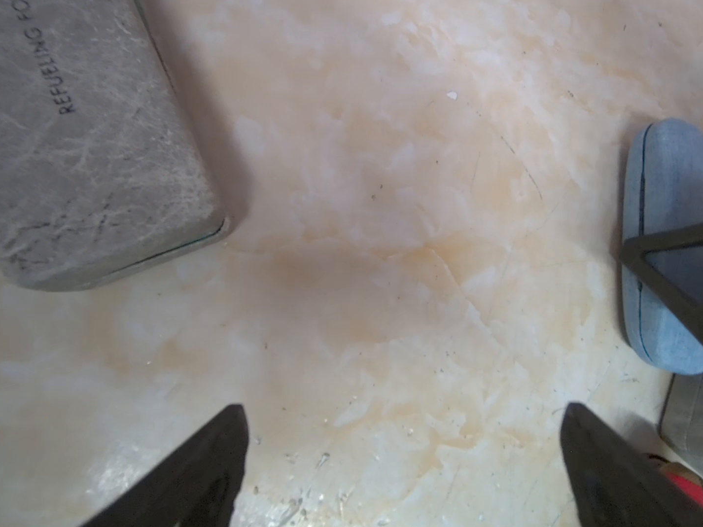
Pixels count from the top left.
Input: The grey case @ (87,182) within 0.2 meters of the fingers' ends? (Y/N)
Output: Y
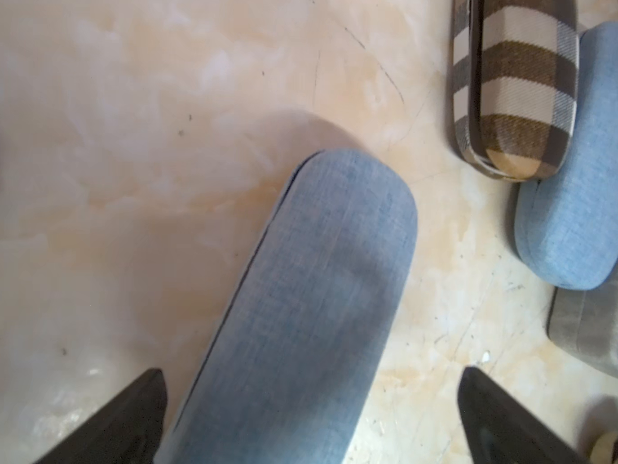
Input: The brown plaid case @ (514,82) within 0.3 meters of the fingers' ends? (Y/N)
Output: Y
